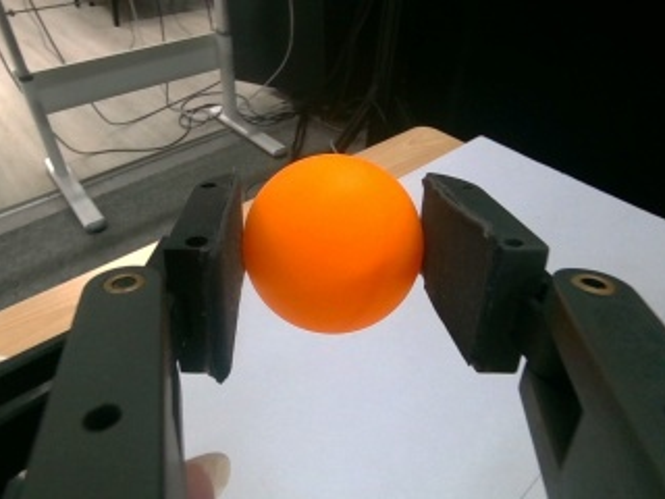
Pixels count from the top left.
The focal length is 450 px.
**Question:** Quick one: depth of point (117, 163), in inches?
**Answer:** 70.5 inches

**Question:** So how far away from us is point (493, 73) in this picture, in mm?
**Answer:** 1390 millimetres

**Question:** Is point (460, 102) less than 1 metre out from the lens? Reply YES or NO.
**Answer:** NO

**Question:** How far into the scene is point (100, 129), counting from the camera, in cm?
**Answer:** 198.5 centimetres

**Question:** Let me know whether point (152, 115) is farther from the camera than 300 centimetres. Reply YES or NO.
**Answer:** NO

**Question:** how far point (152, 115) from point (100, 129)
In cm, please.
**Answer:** 25.5 centimetres

